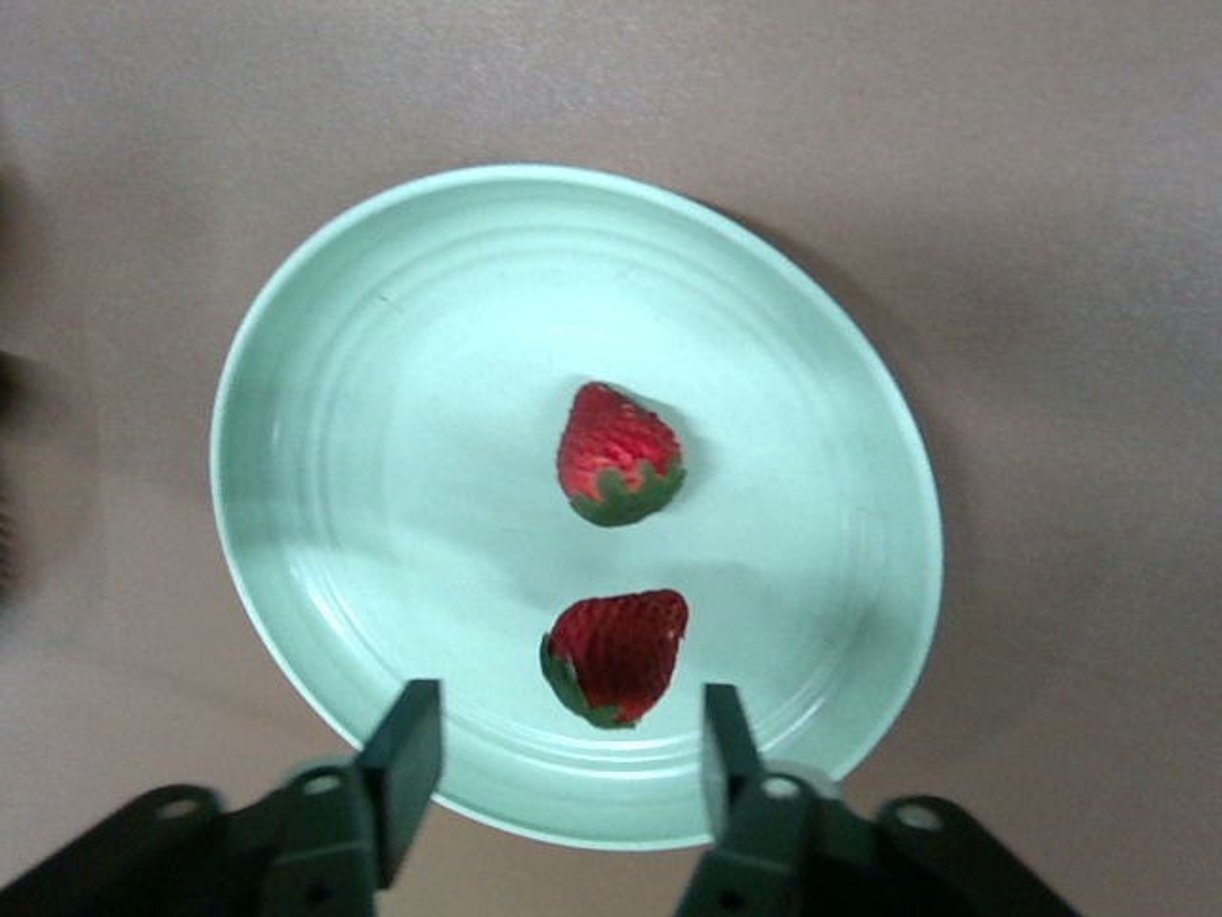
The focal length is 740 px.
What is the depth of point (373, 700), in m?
0.24
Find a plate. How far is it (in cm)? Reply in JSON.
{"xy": [382, 383], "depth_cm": 21.0}
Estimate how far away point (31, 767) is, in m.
0.33
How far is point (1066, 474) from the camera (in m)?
0.18
